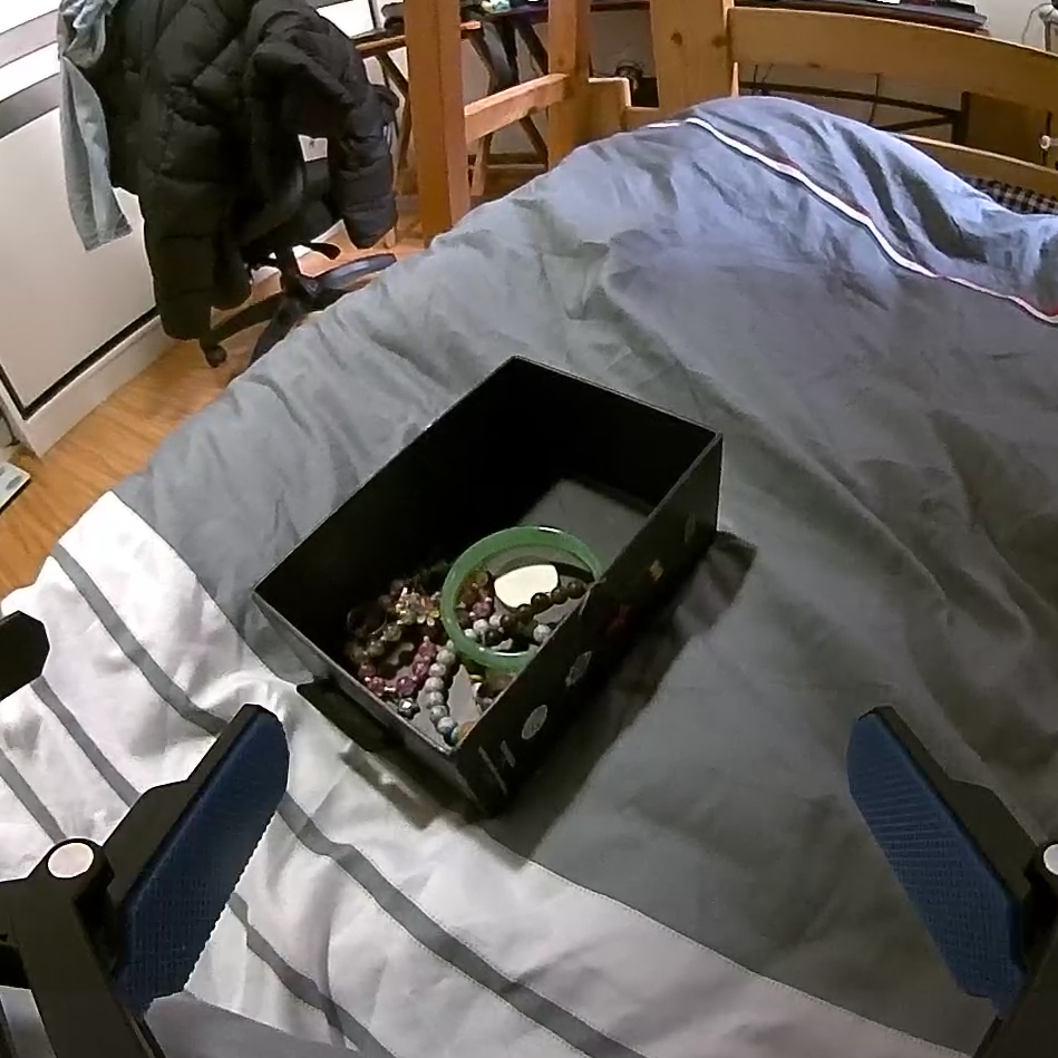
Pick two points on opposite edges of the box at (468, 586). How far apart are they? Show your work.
Physical size ≈ 19.1 cm
Endpoints: (352, 737), (617, 393)
Size in the image = √((617 − 352)² + (737 − 393)²) = 434 px
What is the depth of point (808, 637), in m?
0.275
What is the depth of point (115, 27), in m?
0.817
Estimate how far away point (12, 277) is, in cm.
132.8
